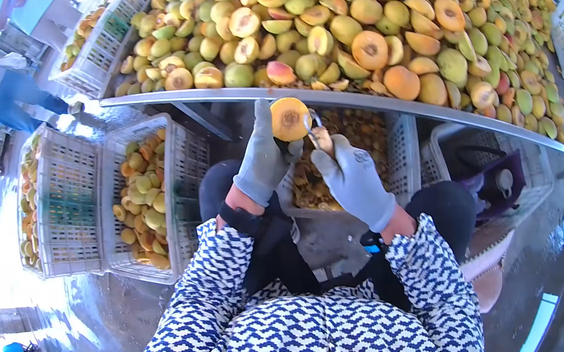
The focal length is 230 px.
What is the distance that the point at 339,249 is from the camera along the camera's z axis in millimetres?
721

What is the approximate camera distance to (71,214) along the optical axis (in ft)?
1.687

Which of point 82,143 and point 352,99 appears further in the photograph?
point 82,143

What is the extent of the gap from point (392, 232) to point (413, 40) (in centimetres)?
32.7

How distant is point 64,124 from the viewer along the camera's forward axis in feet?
3.642

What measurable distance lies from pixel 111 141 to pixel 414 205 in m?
0.960

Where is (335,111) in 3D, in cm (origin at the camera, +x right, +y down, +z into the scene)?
(18.8, -22.5, 77.7)

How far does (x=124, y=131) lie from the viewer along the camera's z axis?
679 mm

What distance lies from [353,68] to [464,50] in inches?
9.13

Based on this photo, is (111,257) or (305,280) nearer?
(305,280)

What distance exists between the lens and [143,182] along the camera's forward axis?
0.626 m

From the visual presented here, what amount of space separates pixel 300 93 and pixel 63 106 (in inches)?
67.92

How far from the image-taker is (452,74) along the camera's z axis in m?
0.307

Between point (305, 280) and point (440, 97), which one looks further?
point (305, 280)

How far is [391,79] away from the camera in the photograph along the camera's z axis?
0.339 metres

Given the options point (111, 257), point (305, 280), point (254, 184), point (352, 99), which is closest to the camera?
point (254, 184)

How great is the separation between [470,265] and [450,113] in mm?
400

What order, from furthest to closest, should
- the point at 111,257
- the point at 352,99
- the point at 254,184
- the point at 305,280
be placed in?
the point at 111,257
the point at 305,280
the point at 352,99
the point at 254,184

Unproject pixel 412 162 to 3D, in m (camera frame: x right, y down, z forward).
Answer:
(0.312, -0.028, 0.490)

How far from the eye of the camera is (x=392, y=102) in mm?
348

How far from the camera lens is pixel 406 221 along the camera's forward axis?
0.261 metres

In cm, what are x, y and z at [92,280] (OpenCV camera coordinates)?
(-103.6, 60.2, 85.5)

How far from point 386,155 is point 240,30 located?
58.2 centimetres
